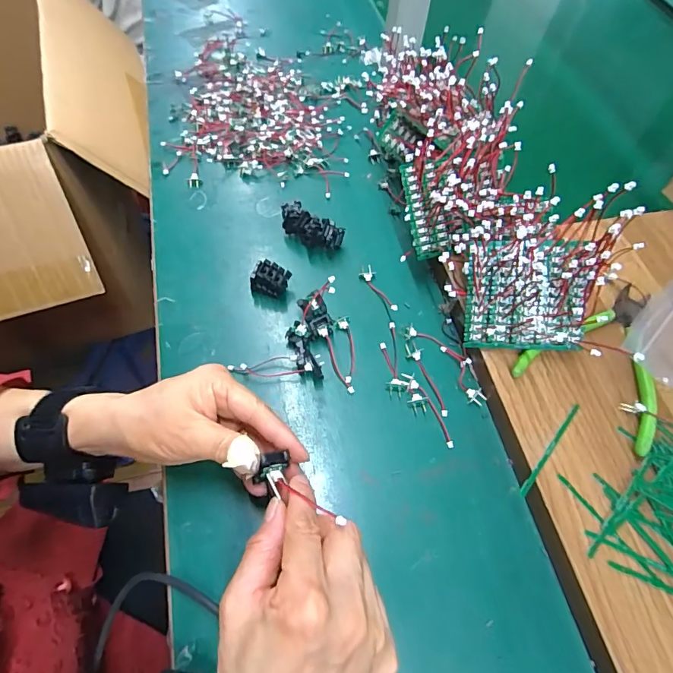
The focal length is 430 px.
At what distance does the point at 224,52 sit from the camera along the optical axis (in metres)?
0.58

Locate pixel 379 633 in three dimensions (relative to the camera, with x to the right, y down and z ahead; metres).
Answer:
(0.021, 0.143, 0.206)

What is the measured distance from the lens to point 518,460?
32.6 centimetres

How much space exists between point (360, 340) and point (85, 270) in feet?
1.18

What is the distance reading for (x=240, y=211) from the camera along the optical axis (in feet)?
1.46

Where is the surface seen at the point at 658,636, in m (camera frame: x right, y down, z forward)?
(0.191, 0.178, 0.255)

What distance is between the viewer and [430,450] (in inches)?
12.98

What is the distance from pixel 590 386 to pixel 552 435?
56mm

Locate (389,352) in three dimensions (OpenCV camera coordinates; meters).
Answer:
(0.045, 0.014, 0.367)

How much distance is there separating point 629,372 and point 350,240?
10.49 inches

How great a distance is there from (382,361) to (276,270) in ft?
0.40

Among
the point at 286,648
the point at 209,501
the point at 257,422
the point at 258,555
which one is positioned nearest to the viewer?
the point at 286,648

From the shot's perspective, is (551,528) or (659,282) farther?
(659,282)

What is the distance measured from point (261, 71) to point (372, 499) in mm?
526

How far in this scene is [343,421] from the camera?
0.34 metres

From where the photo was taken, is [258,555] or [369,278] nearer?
[258,555]

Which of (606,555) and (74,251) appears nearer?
(606,555)

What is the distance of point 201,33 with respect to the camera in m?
0.60

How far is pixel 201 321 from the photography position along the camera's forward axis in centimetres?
37.7

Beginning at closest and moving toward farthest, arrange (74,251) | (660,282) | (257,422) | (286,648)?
(286,648) → (257,422) → (660,282) → (74,251)

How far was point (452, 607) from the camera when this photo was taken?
0.28 meters

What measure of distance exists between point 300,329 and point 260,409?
0.11 meters

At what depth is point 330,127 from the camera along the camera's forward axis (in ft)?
1.65
